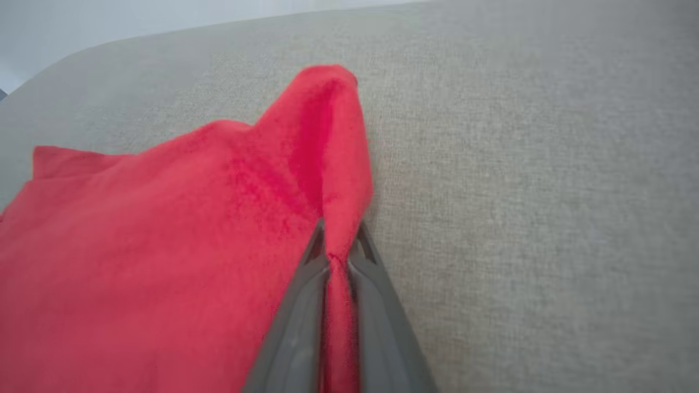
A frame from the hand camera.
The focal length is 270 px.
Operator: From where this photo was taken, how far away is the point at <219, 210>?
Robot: Roughly 12.4 cm.
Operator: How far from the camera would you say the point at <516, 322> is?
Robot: Roughly 9.2 cm.
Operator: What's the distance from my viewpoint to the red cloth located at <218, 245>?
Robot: Roughly 11.6 cm.
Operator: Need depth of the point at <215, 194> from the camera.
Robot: Roughly 12.8 cm.
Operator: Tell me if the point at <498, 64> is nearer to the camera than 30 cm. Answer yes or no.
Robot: Yes.
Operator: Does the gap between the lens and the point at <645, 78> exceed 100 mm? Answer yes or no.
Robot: Yes.
